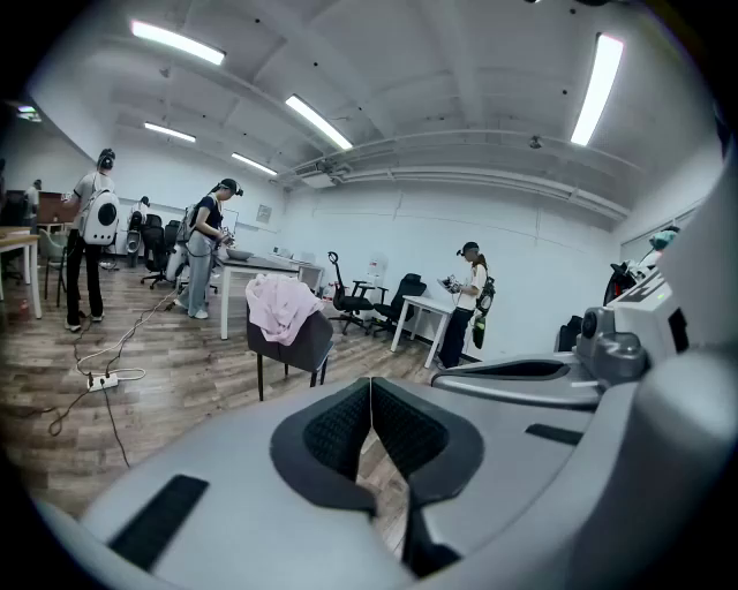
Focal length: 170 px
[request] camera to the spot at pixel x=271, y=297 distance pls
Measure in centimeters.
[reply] Roughly 53.7 cm.
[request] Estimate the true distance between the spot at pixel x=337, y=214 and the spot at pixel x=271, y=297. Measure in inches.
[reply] It comes to 154.1 in.
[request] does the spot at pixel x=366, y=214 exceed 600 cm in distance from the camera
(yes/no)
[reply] No
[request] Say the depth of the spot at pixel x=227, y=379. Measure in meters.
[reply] The spot at pixel x=227, y=379 sits about 0.925 m away.
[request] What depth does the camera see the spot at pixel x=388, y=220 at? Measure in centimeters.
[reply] Roughly 317.9 cm.
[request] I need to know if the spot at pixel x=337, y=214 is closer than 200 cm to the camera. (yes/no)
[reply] No
